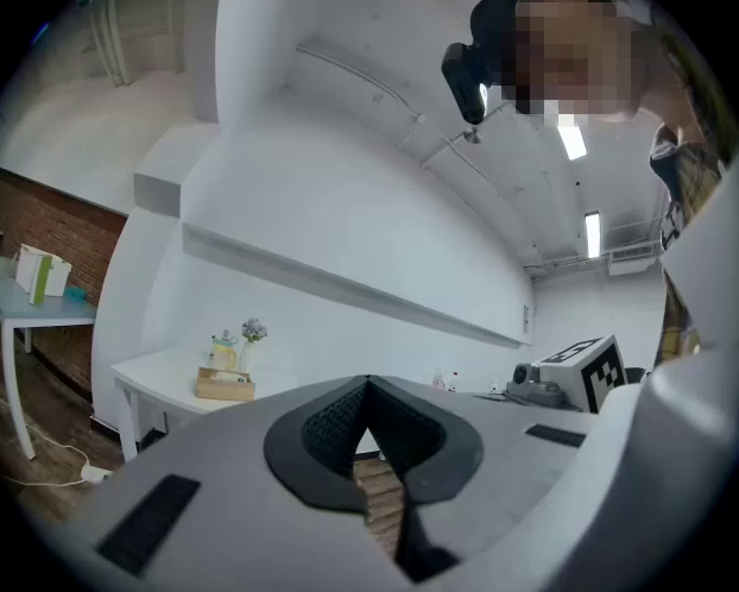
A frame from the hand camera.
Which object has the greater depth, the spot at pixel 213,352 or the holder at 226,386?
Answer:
the spot at pixel 213,352
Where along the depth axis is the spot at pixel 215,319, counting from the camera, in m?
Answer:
0.903 m
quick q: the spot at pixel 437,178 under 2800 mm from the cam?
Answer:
yes
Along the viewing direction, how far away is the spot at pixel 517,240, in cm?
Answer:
262.3 cm
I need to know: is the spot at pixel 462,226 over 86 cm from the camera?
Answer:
yes
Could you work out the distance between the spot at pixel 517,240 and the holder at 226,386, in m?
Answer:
4.051 m
